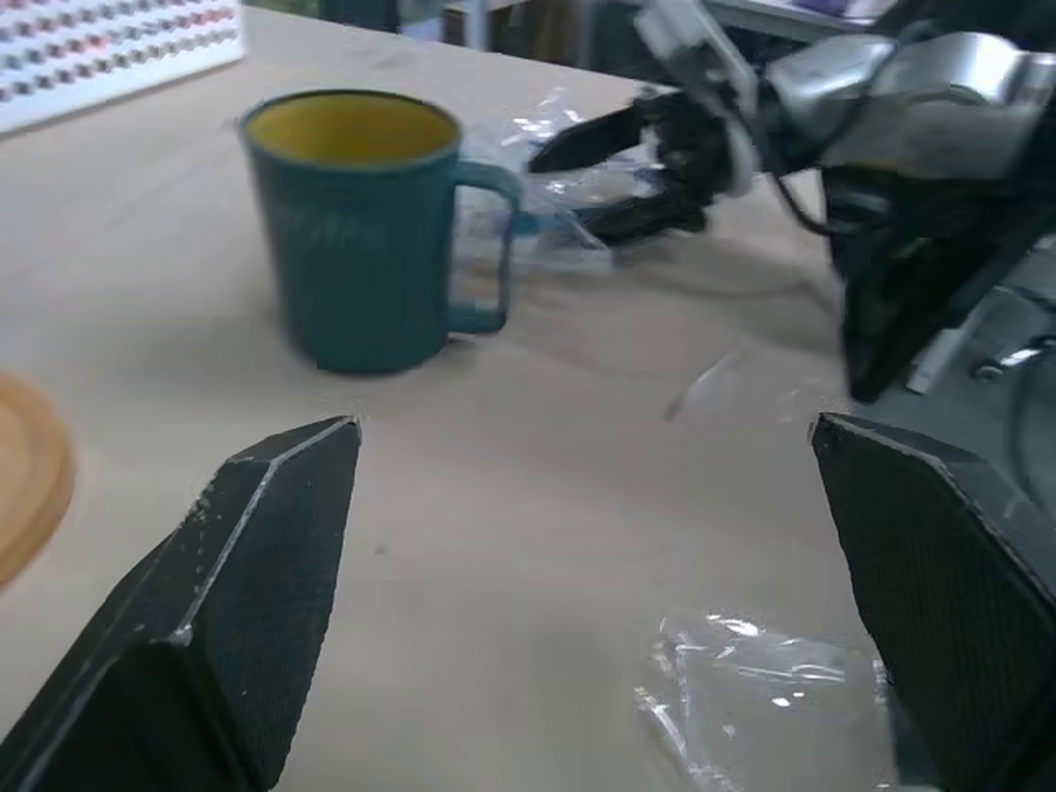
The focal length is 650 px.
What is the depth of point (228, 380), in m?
0.265
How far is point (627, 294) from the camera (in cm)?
33.5
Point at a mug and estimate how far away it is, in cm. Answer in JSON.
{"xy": [355, 231], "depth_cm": 23.7}
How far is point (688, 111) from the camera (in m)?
0.335
